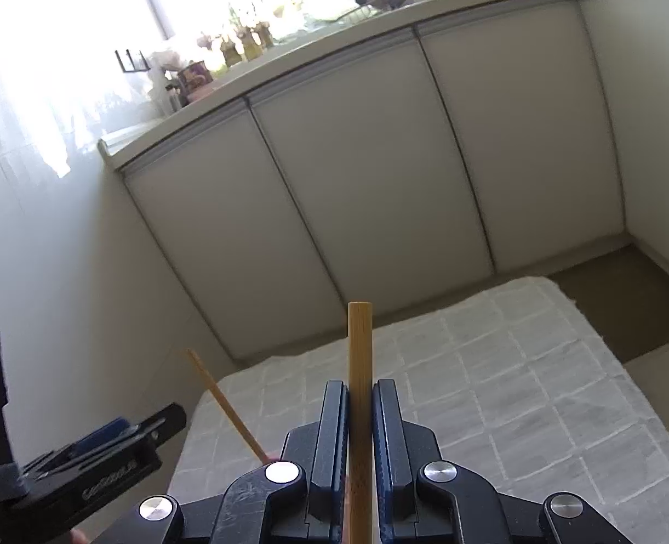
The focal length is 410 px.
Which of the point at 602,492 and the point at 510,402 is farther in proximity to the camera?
the point at 510,402

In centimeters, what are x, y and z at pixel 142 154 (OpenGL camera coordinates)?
(-46.7, 28.4, -88.5)

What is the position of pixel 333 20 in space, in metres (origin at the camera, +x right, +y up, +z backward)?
(-0.012, 0.750, -1.056)

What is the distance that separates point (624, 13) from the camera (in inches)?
19.94

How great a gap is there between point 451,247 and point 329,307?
340 mm

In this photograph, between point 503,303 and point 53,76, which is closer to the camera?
point 503,303

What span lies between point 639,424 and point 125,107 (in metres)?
1.28

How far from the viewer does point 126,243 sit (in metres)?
0.88

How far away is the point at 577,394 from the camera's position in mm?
348

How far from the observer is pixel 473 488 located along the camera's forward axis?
0.06 meters

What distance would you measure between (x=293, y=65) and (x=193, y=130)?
0.27 m

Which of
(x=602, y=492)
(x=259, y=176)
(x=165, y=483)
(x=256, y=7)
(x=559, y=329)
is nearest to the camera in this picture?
(x=602, y=492)

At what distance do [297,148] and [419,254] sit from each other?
14.80 inches

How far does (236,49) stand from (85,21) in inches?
21.62

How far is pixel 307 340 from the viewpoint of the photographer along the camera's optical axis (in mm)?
1095

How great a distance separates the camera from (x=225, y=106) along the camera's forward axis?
0.83 m

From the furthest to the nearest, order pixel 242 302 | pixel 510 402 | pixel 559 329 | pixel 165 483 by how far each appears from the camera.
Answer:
pixel 242 302 > pixel 165 483 > pixel 559 329 > pixel 510 402

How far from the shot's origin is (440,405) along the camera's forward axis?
16.78 inches

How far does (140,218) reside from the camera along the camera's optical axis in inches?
37.43

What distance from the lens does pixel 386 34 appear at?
2.412 feet

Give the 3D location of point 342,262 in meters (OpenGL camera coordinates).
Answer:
(0.019, 0.023, -0.980)

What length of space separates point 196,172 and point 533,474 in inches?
34.69

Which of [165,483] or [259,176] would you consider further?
[259,176]
